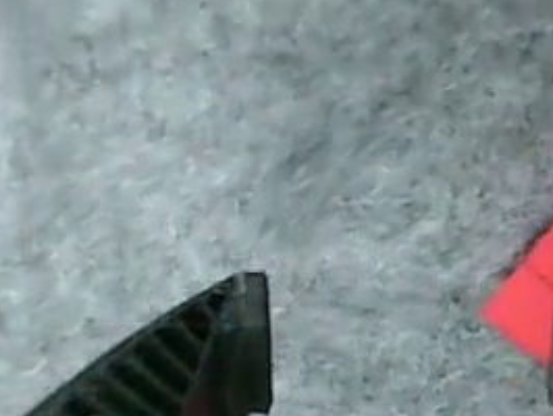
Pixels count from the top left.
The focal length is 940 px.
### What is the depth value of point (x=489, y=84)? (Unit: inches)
around 4.8 inches

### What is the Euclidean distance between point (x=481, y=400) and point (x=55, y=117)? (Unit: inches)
around 3.2 inches

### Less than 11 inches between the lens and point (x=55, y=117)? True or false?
true

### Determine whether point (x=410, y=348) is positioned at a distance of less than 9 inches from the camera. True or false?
true

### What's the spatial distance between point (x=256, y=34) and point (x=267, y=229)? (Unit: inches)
around 1.2 inches

